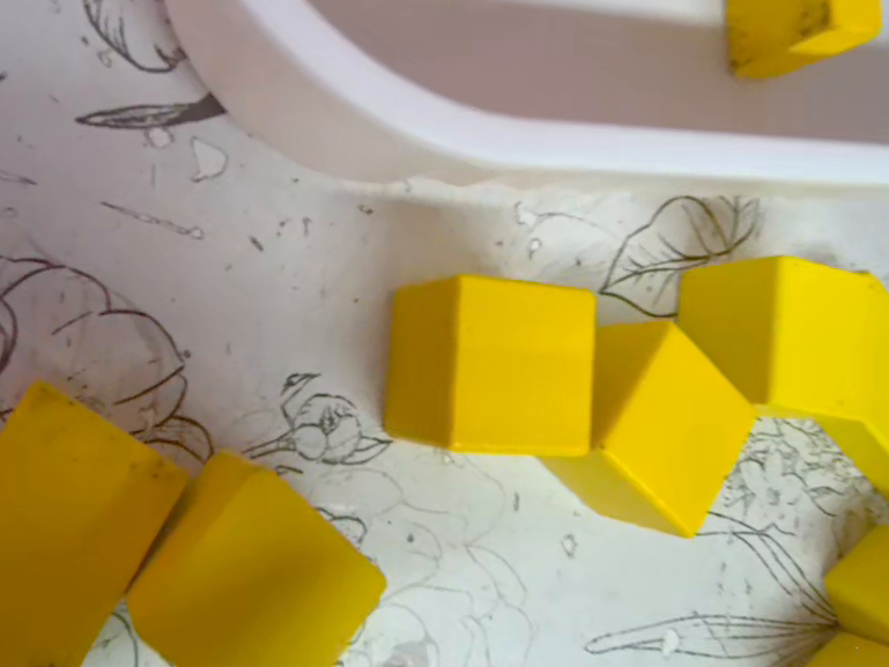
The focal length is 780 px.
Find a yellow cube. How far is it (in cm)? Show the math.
Location: (671, 416)
Opposite edges: (617, 518), (692, 343)
Apparent span = √((692 - 617)² + (518 - 343)²) = 190 px
Real span ≈ 3.7 cm
Distance from the camera = focal length × real span / apparent span = 780 × 3.7 / 190 = 15.2 cm
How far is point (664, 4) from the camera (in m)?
0.19
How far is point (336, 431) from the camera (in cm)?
15.8
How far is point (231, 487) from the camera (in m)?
0.12
